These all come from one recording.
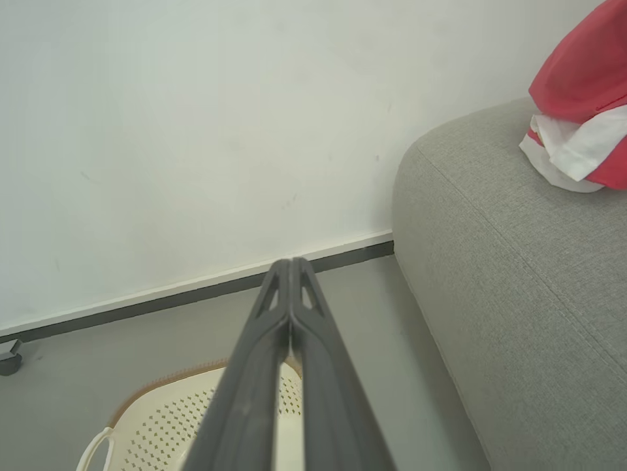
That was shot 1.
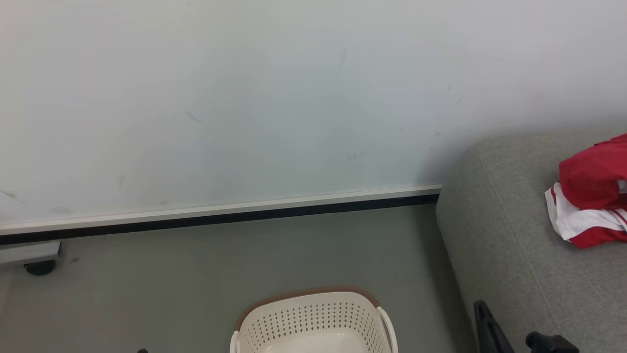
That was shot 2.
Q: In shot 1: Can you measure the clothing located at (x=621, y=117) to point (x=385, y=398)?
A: approx. 473 millimetres
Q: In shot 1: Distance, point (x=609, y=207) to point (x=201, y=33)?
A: approx. 588 millimetres
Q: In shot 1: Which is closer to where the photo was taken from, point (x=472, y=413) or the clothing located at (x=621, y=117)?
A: the clothing located at (x=621, y=117)
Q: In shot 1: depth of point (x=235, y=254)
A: approx. 762 millimetres
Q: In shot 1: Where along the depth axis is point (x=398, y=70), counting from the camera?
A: approx. 589 millimetres
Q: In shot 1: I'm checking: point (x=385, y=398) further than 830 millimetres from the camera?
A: nope
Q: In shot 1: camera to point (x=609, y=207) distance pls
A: approx. 266 millimetres
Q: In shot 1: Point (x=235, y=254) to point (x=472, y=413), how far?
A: approx. 571 millimetres
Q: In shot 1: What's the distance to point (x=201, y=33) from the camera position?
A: approx. 534 millimetres
